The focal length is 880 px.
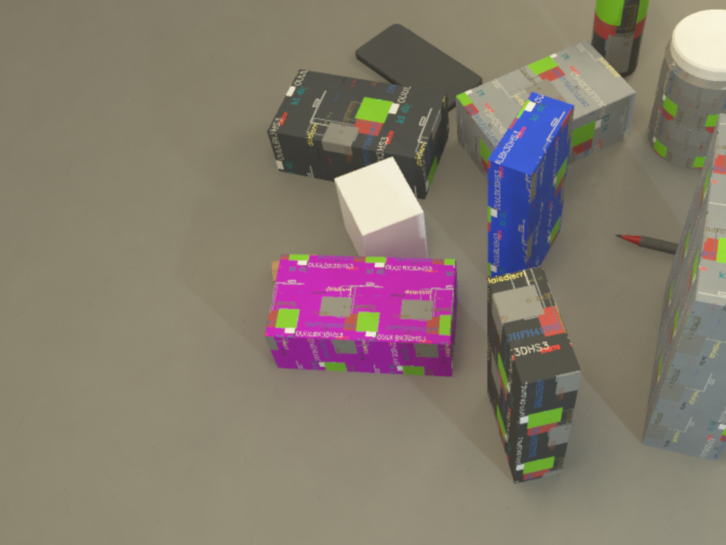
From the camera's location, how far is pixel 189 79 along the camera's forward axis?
104.8 cm

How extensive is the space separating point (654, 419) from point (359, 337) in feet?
0.816

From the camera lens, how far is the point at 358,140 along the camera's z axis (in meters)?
0.875

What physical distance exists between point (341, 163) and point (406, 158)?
0.254ft

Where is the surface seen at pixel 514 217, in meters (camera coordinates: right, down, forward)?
(0.128, -0.046, 0.739)

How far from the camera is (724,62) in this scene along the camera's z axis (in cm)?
78.0

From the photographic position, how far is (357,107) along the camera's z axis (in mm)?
900

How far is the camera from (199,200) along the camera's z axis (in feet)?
3.088

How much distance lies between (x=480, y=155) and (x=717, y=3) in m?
0.369

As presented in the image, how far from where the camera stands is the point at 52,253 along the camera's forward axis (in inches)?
36.39

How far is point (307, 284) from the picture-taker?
0.790m

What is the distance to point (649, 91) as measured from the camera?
3.124ft

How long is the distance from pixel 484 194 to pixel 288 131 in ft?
0.690

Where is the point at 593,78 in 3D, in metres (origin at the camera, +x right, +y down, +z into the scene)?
(0.232, -0.195, 0.880)

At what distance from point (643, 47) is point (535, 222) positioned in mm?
359

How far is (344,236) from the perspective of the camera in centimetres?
89.2

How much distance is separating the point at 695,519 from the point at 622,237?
274 mm

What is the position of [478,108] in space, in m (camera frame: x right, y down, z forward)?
(0.115, -0.164, 0.875)
